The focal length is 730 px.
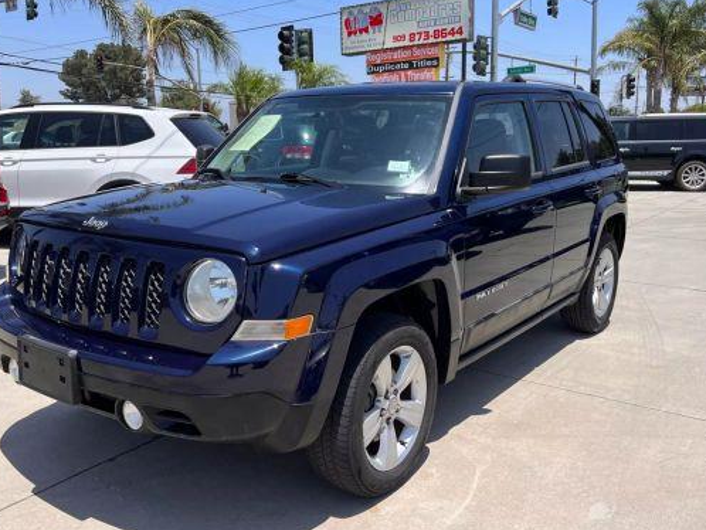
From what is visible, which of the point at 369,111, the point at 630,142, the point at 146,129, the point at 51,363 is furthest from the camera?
the point at 630,142

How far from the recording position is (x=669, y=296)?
6965 millimetres

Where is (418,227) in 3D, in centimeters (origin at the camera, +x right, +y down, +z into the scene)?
(30, -17, 327)

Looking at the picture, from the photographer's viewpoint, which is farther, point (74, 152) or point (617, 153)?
point (74, 152)

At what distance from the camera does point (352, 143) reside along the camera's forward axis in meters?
3.87

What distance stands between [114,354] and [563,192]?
9.98ft

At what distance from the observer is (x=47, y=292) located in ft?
10.2

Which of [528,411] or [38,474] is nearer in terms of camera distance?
[38,474]

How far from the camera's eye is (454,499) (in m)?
3.21

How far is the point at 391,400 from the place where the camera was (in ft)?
10.5

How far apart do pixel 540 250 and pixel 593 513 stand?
5.60 ft

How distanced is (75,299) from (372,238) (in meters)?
1.24

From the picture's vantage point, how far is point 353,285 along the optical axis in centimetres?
284

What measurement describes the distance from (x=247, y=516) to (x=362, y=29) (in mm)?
27072

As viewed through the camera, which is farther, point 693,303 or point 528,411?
point 693,303

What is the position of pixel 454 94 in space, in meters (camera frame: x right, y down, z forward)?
(0.54, -0.91, 3.85)

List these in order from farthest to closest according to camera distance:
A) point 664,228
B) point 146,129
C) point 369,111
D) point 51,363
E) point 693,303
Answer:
point 664,228 > point 146,129 > point 693,303 > point 369,111 > point 51,363

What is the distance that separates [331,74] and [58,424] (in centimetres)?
2892

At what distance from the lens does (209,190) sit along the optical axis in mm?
3600

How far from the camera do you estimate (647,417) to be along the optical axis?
13.5 feet

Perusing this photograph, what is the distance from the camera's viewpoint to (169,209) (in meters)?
3.16

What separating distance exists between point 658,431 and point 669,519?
921 millimetres

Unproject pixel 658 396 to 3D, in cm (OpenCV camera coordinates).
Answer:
(183, 78, 443)
